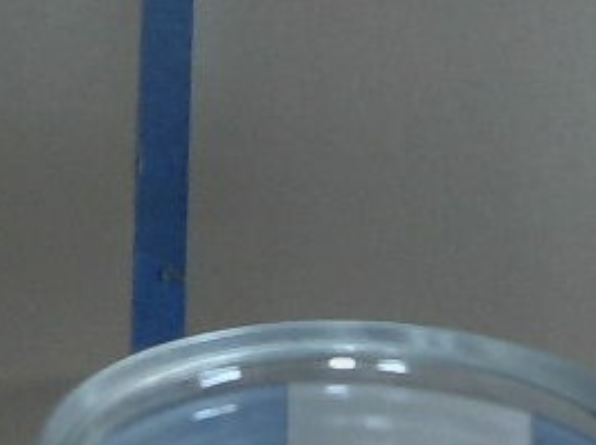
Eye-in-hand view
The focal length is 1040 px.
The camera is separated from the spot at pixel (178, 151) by 8 inches.
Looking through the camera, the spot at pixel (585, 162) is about 8 inches away.
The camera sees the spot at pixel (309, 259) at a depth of 8 inches.
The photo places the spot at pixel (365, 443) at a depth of 8 inches.
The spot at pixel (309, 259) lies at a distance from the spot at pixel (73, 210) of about 2 inches.
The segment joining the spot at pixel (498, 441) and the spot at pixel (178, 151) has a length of 3 inches.
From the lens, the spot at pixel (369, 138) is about 8 inches away.
